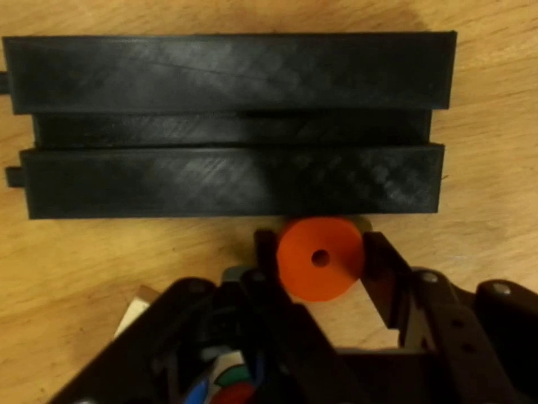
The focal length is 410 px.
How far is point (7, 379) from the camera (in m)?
0.184
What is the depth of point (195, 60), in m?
0.138
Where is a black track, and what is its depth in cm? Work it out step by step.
Pixel: (232, 126)
Edge pixels: (35, 131), (429, 126)
Span in the image = sqrt((429 - 35)**2 + (131 - 126)**2) = 394 px
Real span ~ 14.7 cm
Distance = focal length * real span / span in the image = 410 * 14.7 / 394 = 15.3 cm
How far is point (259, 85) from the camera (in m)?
0.140
